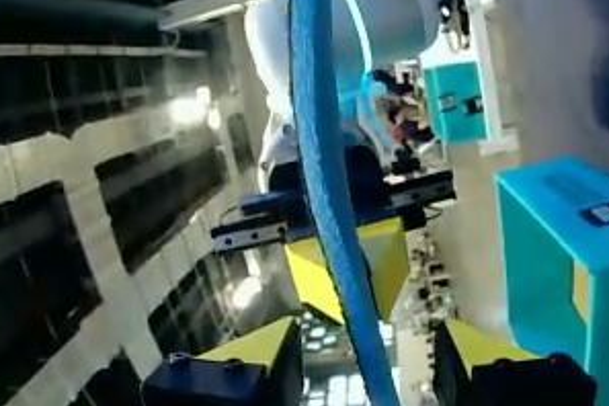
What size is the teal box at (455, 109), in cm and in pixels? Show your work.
True span ≈ 27.6 cm
Edges: (450, 64), (460, 141)
Span in pixels = √((460 - 450)² + (141 - 64)²) = 78 px
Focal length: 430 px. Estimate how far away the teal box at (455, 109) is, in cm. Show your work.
Distance from the camera = focal length · true span / span in pixels = 430 · 27.6 / 78 = 152.2 cm
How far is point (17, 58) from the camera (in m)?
3.588
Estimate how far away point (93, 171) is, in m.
4.740
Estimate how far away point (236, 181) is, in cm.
799.2
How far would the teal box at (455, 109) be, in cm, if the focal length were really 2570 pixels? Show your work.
Distance from the camera = focal length · true span / span in pixels = 2570 · 27.6 / 78 = 909.4 cm
